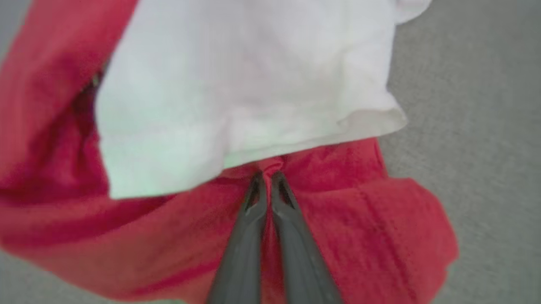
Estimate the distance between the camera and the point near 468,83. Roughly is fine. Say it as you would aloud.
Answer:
Five inches.
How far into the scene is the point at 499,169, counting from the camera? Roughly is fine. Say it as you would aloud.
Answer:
Four inches.
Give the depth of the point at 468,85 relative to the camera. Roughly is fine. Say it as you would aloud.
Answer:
Five inches.
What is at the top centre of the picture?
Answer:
A white cloth
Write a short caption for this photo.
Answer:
A gripper reaches into a pile of red and white fabric on a grey surface.
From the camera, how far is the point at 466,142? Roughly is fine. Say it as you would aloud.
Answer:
Four inches.
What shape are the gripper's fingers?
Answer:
Long, narrow and tapering
